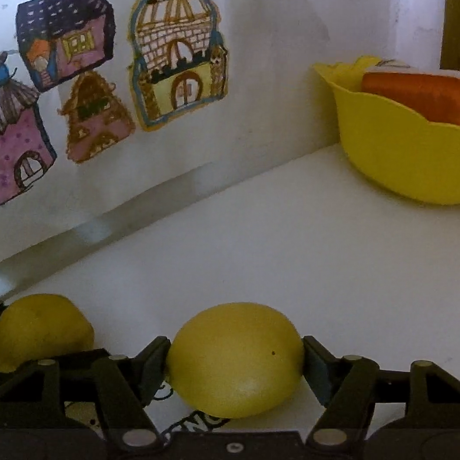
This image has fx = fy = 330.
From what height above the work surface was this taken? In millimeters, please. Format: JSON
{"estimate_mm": 166}

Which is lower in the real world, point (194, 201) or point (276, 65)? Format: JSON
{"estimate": "point (194, 201)"}

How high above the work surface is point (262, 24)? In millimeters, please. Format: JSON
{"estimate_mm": 145}

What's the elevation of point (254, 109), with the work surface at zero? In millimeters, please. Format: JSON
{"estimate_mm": 68}

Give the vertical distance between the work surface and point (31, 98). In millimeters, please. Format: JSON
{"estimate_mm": 137}

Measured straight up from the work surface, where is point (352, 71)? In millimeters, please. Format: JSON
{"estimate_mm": 89}

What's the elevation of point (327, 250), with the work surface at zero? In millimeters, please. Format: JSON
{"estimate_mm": 0}

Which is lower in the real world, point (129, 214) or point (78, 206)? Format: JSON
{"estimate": "point (129, 214)"}

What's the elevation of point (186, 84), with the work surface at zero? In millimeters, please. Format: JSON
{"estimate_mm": 107}

